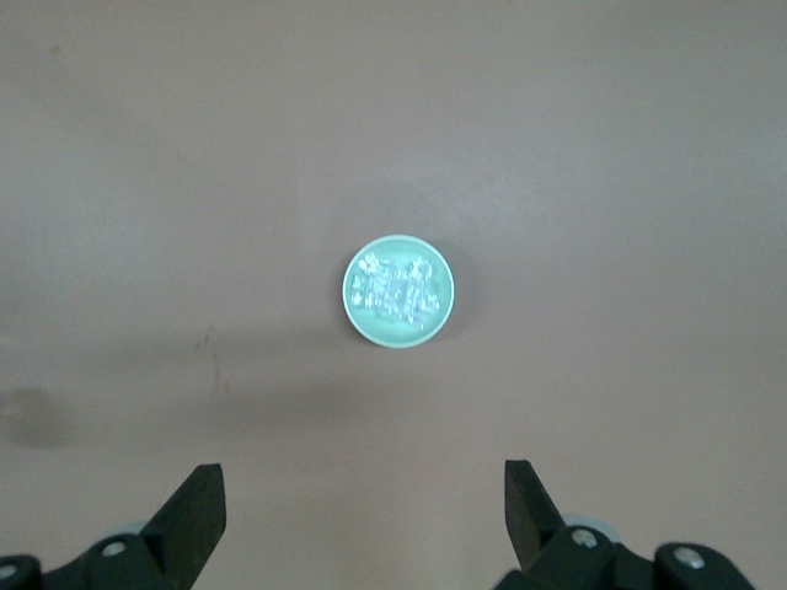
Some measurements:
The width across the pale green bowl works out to 13.5 cm.
